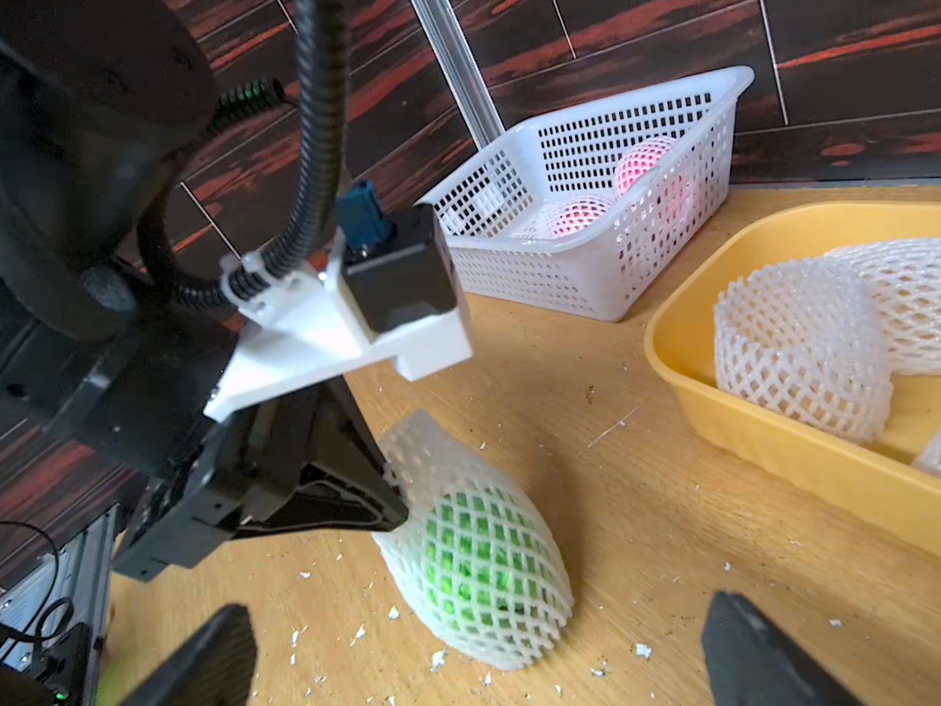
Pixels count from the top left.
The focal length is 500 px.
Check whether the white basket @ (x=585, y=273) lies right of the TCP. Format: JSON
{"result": true}
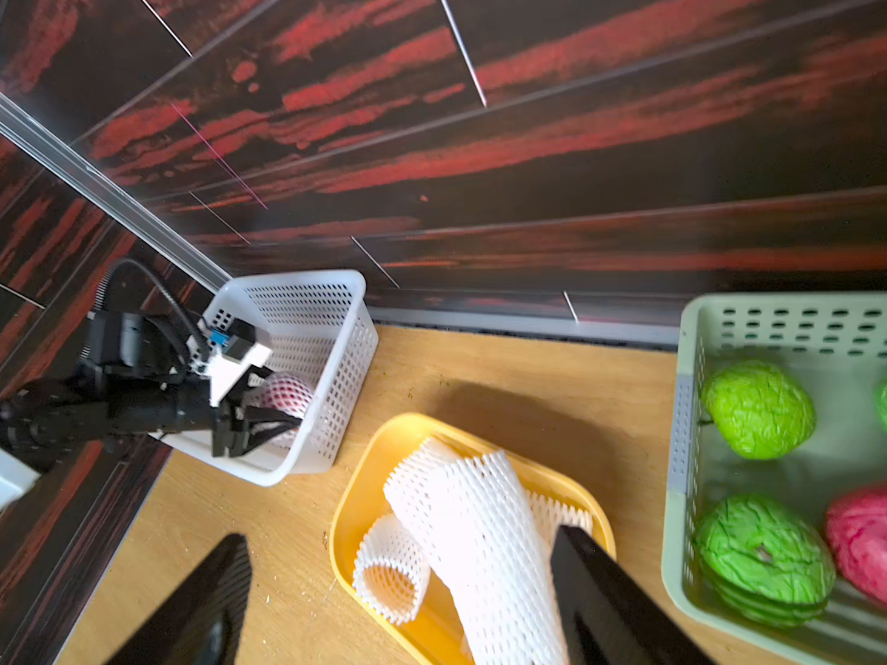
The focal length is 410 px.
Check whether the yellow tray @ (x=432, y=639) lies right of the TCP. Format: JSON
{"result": true}
